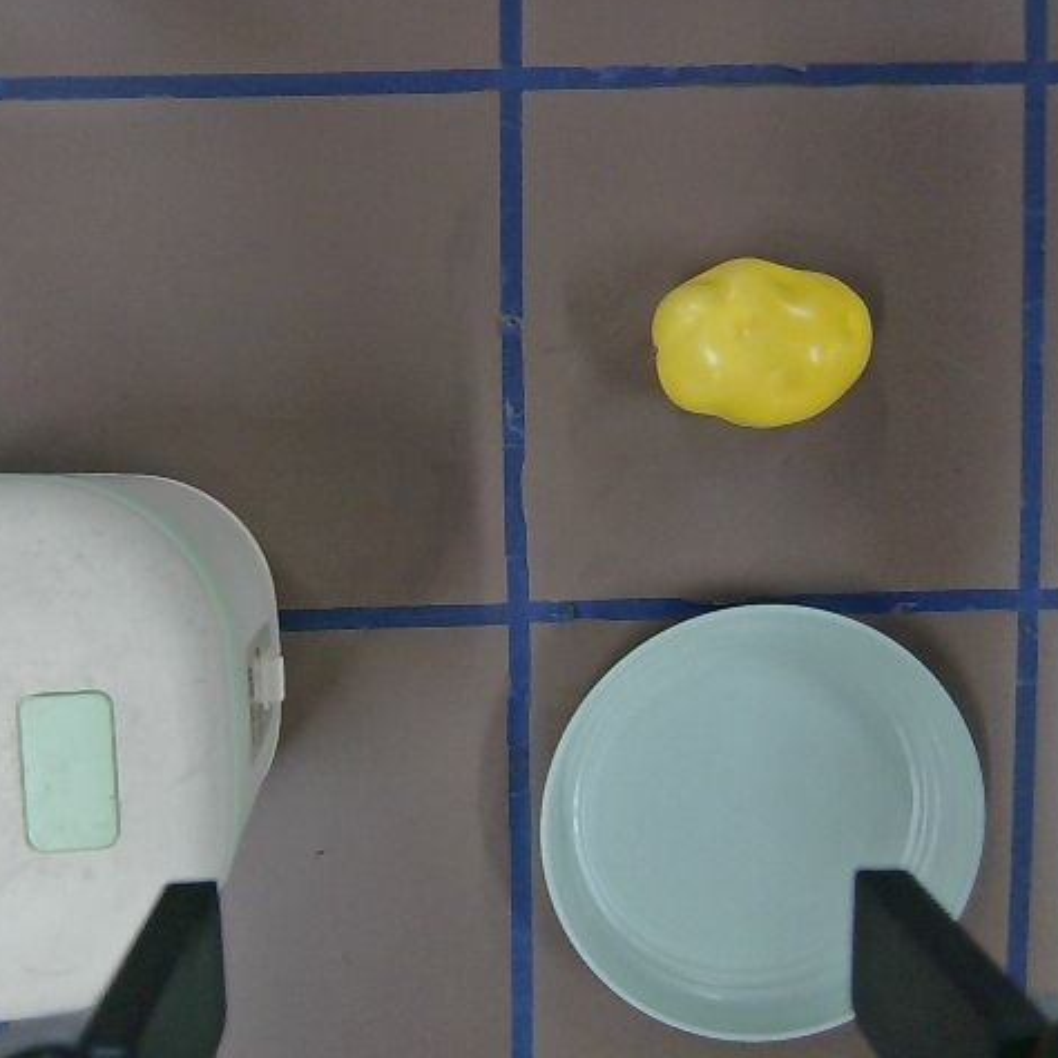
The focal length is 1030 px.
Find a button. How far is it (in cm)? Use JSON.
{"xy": [70, 773], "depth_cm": 29.0}
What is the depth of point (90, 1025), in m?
0.112
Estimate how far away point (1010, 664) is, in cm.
48.4
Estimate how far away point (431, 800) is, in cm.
48.3
